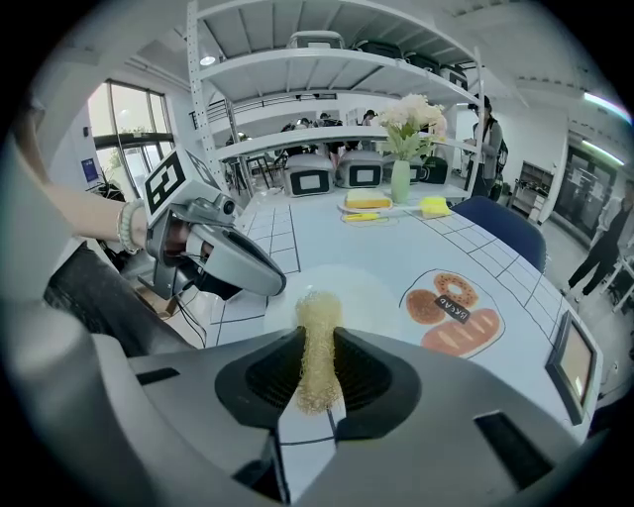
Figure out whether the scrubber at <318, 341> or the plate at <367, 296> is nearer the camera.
the scrubber

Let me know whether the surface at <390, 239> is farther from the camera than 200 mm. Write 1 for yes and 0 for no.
1

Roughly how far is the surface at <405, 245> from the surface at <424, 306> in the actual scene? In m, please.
0.13 m

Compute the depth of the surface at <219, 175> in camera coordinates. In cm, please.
60 cm

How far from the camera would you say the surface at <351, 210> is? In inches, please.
14 in

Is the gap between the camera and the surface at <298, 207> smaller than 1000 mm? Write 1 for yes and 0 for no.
1

